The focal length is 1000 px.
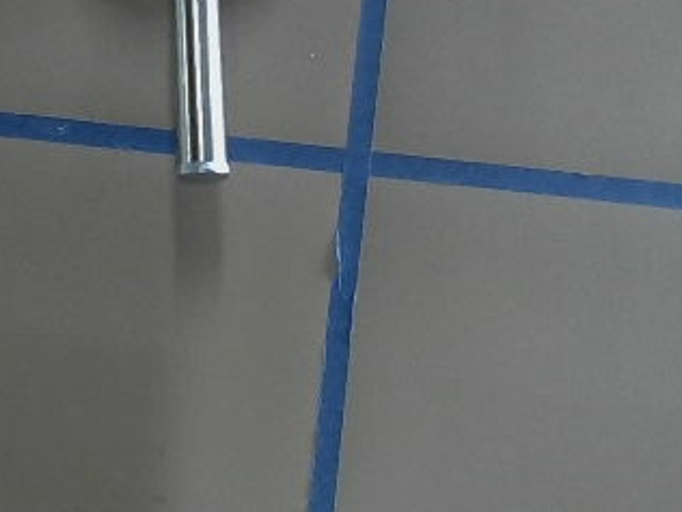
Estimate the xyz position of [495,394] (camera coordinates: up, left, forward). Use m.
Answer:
(-0.053, -0.059, 0.398)

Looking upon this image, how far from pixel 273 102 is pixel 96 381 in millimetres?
130

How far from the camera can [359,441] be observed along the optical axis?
1.289ft

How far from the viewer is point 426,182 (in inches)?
15.68

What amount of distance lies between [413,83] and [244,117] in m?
0.07

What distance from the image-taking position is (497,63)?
0.40 meters

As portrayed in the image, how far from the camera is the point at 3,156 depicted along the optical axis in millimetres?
383

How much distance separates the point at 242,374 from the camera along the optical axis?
1.279 ft

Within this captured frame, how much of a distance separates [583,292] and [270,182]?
0.13 metres

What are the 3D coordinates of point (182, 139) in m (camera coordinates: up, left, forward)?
(0.040, 0.054, 0.337)

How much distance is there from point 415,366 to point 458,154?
0.277 ft

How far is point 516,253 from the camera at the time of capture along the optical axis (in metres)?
0.40

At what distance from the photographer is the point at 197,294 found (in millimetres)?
389

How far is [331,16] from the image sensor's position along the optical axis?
397 millimetres

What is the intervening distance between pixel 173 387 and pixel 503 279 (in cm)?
13.5

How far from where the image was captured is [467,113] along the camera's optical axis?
400mm

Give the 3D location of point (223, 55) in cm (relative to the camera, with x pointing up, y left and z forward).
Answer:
(8.0, 4.7, 39.2)

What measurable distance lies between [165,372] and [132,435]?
0.088ft
